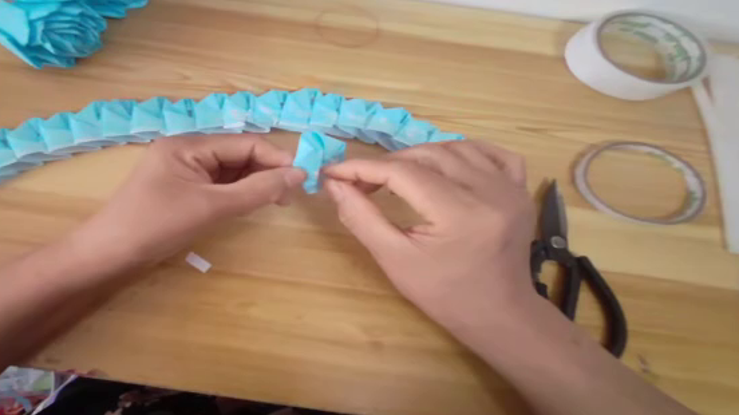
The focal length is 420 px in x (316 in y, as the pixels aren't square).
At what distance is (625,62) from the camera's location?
0.393 m

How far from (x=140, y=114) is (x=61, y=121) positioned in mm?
53

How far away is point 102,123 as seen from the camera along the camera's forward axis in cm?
23.3

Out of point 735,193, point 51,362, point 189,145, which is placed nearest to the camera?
point 189,145

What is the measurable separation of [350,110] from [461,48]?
0.411 ft

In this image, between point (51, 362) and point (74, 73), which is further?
point (74, 73)

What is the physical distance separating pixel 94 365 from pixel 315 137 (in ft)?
0.691

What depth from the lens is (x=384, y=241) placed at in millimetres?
208

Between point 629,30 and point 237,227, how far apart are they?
14.78 inches

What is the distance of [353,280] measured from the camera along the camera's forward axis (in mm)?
279

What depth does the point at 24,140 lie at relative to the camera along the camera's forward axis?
0.706 ft

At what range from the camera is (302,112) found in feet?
0.922

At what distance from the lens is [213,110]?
0.262m

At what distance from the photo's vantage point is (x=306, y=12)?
31.7cm

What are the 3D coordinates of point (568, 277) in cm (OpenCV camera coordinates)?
(11.7, 5.6, 31.8)

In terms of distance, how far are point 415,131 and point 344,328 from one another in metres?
0.174

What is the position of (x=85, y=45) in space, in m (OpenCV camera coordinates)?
(-0.186, -0.145, 0.233)

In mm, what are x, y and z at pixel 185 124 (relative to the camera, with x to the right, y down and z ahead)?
(-118, -72, 251)

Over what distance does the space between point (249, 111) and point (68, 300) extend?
0.184 metres

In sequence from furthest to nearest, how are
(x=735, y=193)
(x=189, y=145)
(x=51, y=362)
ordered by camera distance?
(x=735, y=193)
(x=51, y=362)
(x=189, y=145)

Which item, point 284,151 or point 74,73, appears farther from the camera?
point 74,73

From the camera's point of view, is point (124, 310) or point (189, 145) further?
point (124, 310)

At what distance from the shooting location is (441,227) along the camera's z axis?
19.2 cm
